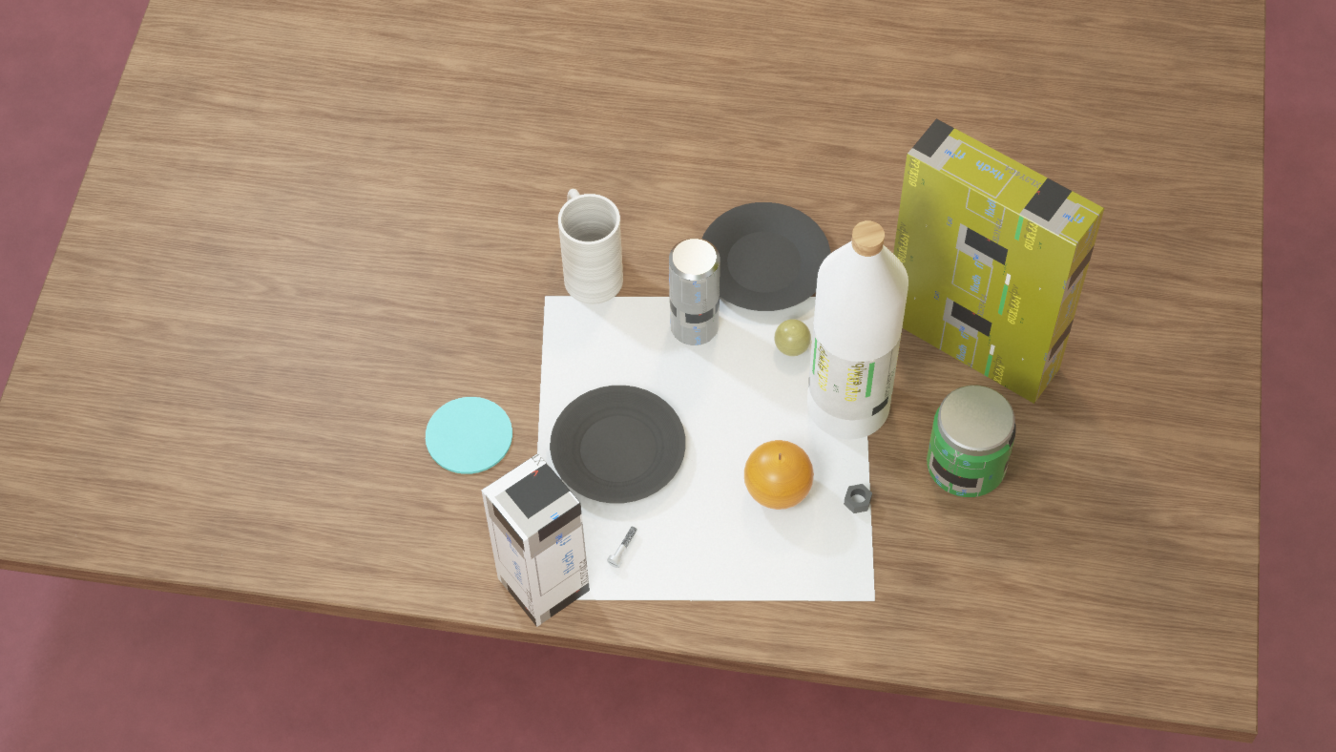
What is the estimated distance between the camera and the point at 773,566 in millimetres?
2129

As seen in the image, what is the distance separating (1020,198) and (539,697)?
1071 mm

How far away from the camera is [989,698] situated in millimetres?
2058

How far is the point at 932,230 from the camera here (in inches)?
82.81

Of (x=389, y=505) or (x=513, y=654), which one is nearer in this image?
(x=389, y=505)

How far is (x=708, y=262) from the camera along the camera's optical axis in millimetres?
2162

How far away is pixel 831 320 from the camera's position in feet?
6.66

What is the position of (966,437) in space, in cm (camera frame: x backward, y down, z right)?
(-209.0, 6.1, 29.7)

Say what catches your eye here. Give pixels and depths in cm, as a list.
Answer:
- coaster [469,435]: 221.0 cm
- plate [617,444]: 220.1 cm

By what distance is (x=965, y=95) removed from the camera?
2.44m

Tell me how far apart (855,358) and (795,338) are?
16.9 cm

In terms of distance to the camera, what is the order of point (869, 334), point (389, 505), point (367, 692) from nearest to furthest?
point (869, 334) → point (389, 505) → point (367, 692)

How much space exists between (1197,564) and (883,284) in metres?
0.45

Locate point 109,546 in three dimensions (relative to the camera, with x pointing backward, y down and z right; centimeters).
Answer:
(-215.2, 17.5, -57.3)

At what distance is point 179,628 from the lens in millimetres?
2800

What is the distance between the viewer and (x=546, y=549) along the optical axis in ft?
6.49

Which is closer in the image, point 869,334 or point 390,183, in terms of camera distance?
point 869,334

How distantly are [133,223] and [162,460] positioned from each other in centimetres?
31.4
